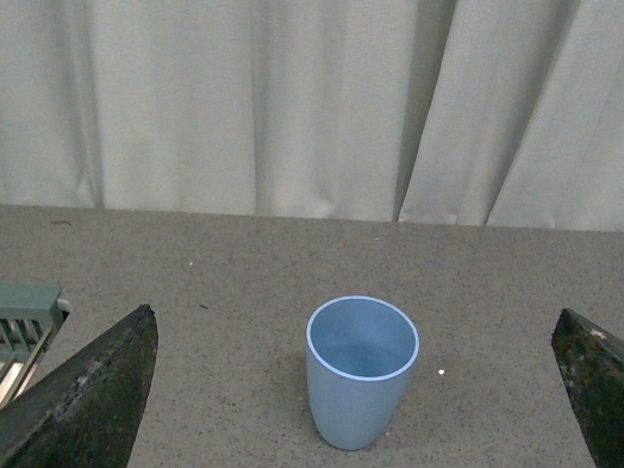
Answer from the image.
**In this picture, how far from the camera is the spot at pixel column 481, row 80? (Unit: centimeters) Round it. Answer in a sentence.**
The spot at pixel column 481, row 80 is at a depth of 55 cm.

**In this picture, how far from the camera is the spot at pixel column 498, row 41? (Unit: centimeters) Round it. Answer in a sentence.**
The spot at pixel column 498, row 41 is at a depth of 53 cm.

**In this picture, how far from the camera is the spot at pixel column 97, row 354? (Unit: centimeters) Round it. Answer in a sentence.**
The spot at pixel column 97, row 354 is at a depth of 8 cm.

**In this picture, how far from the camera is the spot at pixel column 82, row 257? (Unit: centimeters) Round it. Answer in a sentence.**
The spot at pixel column 82, row 257 is at a depth of 55 cm.

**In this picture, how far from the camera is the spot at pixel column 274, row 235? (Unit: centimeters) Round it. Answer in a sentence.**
The spot at pixel column 274, row 235 is at a depth of 61 cm.

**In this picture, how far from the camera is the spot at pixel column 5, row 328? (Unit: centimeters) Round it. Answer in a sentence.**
The spot at pixel column 5, row 328 is at a depth of 47 cm.

